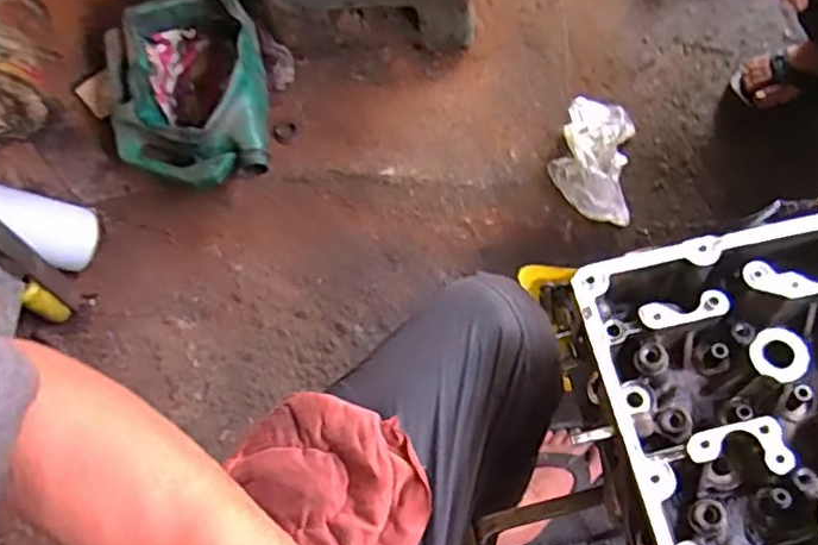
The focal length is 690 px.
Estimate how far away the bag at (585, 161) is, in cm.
111.0
